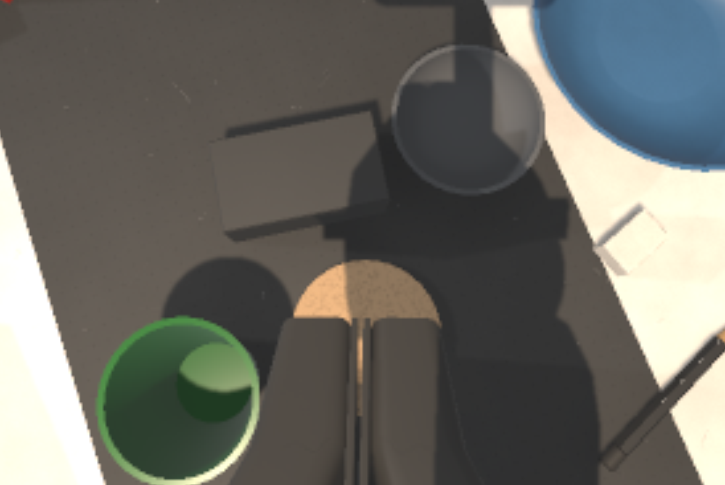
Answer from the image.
**How close are the fingertips to the bowl near x=467, y=120, distance-wise? (in inches)**
14.9 inches

**How far forward until the jaws are level with the pencil near x=670, y=396? (in inches)**
8.8 inches

**Compute the distance along the gripper's forward axis from the finger tips to the box near x=300, y=176. (in inches)**
10.5 inches

**How far is the cup from where the fingertips are? (in inches)**
14.2 inches

**how far forward along the gripper's pointing direction is the block near x=631, y=242 relative to the finger tips
(in inches)**
10.9 inches

**Measure the gap from the fingertips to the spot at x=321, y=170. (in inches)**
12.3 inches

**In order to align with the spot at x=347, y=94, should the arm translate left or right?**
Left

